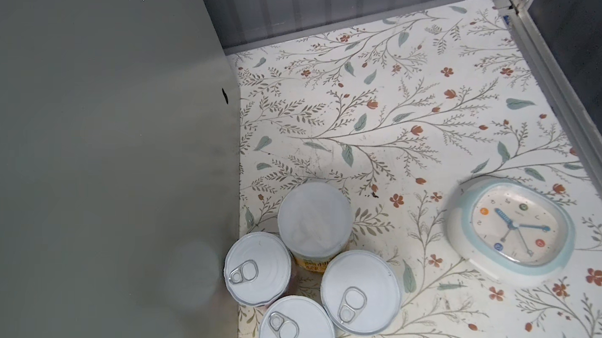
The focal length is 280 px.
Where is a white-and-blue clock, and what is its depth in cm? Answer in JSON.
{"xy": [509, 229], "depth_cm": 29.3}
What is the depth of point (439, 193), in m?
0.351
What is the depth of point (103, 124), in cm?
16.6
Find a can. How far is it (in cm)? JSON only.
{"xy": [361, 289], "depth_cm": 27.2}
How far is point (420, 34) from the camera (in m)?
0.460
